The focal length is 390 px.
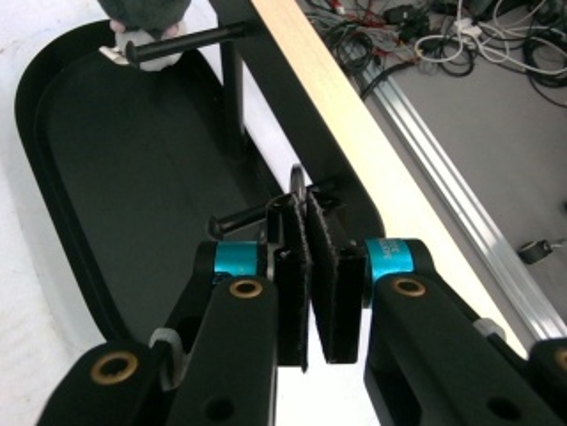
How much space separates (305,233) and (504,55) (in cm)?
145.8

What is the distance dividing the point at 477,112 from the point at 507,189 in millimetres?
252

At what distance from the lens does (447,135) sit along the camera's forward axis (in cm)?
116.6

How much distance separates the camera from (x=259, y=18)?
0.125 metres

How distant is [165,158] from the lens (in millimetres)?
310

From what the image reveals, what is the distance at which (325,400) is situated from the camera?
27.1 centimetres

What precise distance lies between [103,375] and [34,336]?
0.258 meters

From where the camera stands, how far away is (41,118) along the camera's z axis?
11.97 inches

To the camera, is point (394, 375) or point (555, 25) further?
point (555, 25)

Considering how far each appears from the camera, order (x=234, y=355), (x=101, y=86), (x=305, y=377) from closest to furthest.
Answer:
(x=234, y=355), (x=305, y=377), (x=101, y=86)

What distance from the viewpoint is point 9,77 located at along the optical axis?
315 millimetres

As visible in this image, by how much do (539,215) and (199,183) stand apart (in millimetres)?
1136

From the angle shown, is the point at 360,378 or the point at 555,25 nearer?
the point at 360,378

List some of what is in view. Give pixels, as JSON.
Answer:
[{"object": "metal ring", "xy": [296, 181]}]

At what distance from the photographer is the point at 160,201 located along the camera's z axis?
0.299m

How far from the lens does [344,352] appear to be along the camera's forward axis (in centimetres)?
8.3

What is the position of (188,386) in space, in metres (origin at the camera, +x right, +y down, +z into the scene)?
(-0.012, 0.022, 0.048)

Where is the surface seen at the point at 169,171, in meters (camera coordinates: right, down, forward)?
(-0.093, -0.034, 0.307)
